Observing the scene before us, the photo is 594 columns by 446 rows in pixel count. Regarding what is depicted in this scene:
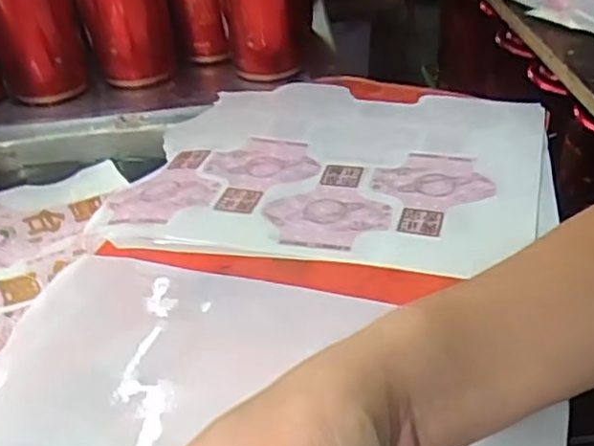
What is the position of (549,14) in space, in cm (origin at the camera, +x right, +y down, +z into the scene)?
(24.0, -19.5, 64.4)

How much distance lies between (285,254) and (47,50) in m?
0.363

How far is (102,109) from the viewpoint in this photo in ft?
2.178

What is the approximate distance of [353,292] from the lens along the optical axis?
0.414 meters

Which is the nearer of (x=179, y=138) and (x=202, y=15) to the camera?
(x=179, y=138)

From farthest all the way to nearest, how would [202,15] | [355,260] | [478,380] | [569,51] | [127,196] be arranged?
[202,15] → [569,51] → [127,196] → [355,260] → [478,380]

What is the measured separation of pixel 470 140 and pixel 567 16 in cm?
18.5

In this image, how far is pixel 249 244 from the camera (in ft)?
1.499

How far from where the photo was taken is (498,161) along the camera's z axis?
1.729ft

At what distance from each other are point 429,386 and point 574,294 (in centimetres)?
8.6

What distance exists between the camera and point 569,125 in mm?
620

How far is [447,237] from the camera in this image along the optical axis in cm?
45.4

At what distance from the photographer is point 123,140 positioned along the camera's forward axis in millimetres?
633

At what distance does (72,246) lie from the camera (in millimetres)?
543

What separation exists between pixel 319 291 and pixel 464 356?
0.176 m

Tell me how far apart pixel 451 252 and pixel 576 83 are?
20.3 centimetres

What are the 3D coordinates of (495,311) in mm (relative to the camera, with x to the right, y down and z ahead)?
(79, 35, 263)

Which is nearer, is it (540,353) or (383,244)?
(540,353)

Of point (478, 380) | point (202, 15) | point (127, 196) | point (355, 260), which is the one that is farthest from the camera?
point (202, 15)

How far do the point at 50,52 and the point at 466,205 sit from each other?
1.396 ft

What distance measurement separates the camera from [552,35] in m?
0.613

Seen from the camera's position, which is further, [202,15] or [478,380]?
[202,15]

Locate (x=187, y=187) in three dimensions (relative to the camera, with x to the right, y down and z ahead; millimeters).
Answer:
(-81, -26, 524)
